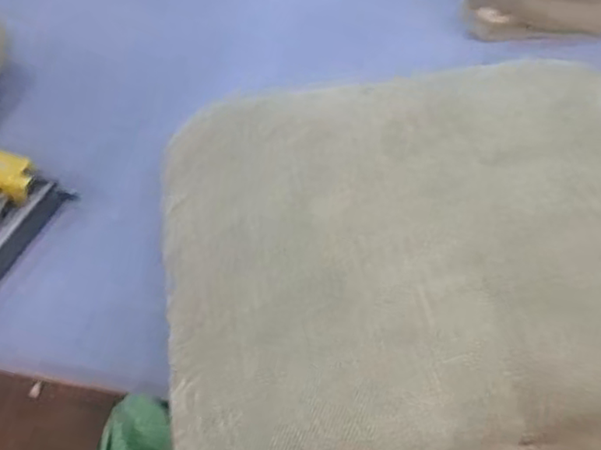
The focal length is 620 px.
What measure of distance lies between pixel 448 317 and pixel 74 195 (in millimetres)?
394

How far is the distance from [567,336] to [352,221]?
176mm

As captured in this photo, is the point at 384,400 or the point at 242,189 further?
the point at 242,189

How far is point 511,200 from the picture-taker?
1.633 ft

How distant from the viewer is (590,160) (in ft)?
1.720

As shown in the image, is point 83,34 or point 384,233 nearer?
point 384,233

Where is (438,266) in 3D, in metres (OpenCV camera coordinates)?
(0.101, 0.032, 0.451)

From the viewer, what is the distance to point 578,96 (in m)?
0.593

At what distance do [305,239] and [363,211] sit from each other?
0.054 meters

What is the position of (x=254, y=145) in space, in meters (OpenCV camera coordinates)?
(-0.040, -0.068, 0.556)

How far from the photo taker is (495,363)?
1.310 feet

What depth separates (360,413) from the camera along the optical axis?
0.367 meters

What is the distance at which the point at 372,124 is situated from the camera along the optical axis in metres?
0.574

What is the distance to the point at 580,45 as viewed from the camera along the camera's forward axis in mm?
778

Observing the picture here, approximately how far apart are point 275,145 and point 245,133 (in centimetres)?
3.4

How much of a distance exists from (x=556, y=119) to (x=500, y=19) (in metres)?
0.292

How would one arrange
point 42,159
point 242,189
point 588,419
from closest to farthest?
point 588,419 < point 242,189 < point 42,159

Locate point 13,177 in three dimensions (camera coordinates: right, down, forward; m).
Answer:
(-0.282, -0.044, 0.621)

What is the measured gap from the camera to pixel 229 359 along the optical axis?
15.86 inches

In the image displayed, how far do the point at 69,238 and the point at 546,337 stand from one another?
17.18 inches

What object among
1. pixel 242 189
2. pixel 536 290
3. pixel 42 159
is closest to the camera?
pixel 536 290

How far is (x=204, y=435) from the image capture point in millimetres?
372

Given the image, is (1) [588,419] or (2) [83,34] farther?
(2) [83,34]
